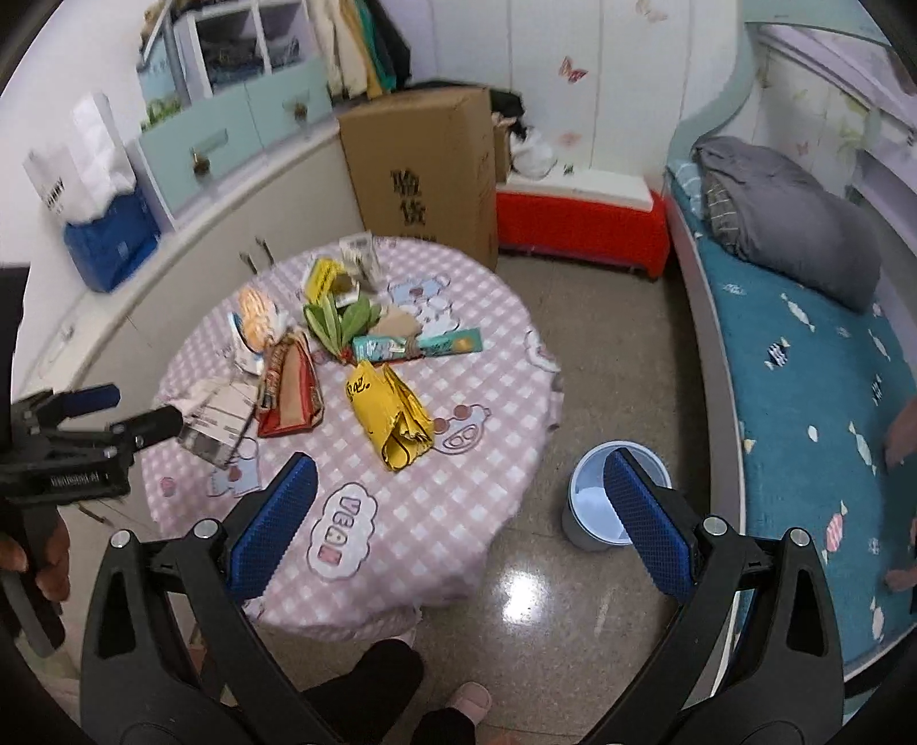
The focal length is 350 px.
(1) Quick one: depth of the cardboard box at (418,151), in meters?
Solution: Around 0.971 meters.
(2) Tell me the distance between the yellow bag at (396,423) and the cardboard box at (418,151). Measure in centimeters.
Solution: I'd say 97.5 centimeters.
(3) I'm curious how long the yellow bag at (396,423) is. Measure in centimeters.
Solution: Probably 10.3 centimeters.
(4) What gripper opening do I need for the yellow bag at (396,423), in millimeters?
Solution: It measures about 56 millimeters.
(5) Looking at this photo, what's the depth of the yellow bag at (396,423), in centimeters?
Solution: It's about 28.4 centimeters away.
